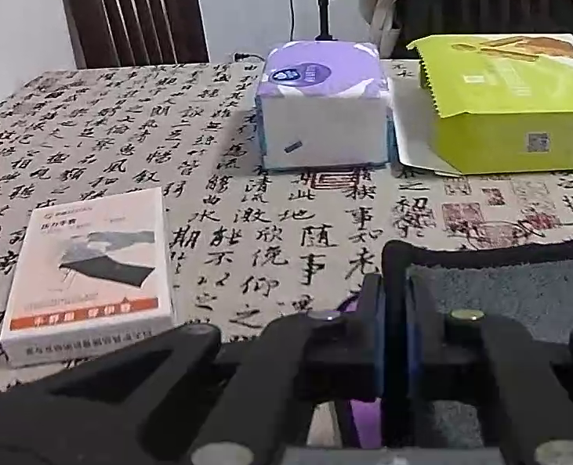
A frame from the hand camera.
The estimated depth of the point at (15, 93) from the camera is 67.1 cm.
Of the point at (52, 239) and the point at (564, 416), the one farther from the camera is the point at (52, 239).
Seen from the camera, the point at (307, 300) lies at a depth of 31.7 cm.
From the lens, the point at (214, 53) is about 128.8 cm away.
Of the point at (127, 88) and the point at (377, 209), the more distant from the viewpoint is the point at (127, 88).
Between the point at (15, 93) and the point at (127, 88), the distance is 16.3 cm.
